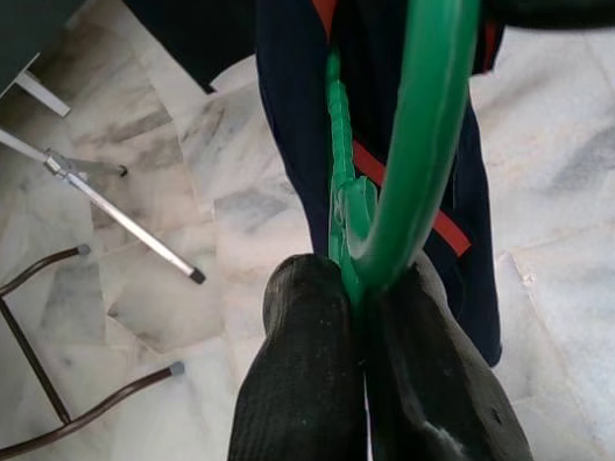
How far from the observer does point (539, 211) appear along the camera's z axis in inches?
34.80

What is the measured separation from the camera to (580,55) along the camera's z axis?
96.2 cm

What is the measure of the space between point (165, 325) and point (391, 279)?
107.6cm

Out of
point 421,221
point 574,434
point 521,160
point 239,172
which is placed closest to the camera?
point 421,221

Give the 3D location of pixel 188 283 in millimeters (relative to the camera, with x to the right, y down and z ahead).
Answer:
(-275, 123, 1093)

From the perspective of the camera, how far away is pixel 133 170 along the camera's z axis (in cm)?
131.4

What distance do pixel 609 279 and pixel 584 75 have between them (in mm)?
428

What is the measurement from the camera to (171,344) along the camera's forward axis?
1.05 metres

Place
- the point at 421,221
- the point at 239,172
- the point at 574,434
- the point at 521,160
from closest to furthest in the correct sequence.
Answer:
1. the point at 421,221
2. the point at 574,434
3. the point at 521,160
4. the point at 239,172

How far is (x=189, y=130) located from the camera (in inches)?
50.72

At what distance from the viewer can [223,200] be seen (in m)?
1.15

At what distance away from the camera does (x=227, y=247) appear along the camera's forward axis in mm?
1089

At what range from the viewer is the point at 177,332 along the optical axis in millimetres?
1052

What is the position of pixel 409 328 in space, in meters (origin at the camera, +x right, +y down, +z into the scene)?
(0.014, 0.013, 0.062)

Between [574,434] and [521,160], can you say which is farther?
[521,160]

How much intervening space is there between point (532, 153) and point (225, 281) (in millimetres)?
697

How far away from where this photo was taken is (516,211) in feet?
2.95

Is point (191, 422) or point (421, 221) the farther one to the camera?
point (191, 422)

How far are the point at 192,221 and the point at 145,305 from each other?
0.750ft

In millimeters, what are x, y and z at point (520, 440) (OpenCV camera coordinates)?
(27, 27, 58)

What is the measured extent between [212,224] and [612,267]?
830 mm

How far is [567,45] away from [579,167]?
281 mm

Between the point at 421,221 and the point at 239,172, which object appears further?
the point at 239,172
